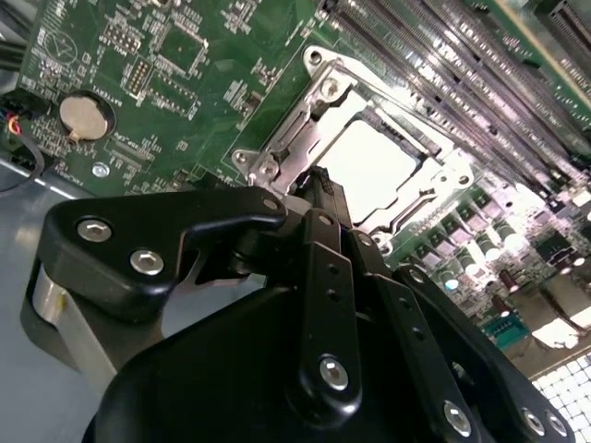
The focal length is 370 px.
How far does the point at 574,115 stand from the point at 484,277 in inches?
4.13

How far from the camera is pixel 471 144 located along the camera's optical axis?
17.2 centimetres

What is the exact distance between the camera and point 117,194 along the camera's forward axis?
0.19 metres

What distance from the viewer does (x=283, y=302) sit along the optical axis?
0.286ft

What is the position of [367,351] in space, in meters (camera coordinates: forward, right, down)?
(0.084, 0.017, 0.031)

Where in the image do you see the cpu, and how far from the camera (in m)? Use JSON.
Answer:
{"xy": [374, 166], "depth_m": 0.171}

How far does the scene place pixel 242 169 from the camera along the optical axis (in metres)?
0.18

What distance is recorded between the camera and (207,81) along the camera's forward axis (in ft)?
0.51

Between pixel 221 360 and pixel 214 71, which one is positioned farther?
pixel 214 71

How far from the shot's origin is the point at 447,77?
0.15m

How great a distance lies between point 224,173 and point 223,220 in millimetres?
87

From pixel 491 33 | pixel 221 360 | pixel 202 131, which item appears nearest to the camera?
pixel 221 360

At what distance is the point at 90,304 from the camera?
72mm

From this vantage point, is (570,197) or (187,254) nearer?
(187,254)

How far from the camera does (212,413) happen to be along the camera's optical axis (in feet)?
0.19

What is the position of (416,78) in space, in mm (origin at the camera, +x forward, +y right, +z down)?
(153, 51, -59)

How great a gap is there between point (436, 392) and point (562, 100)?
140 mm

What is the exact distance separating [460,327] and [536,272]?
154mm
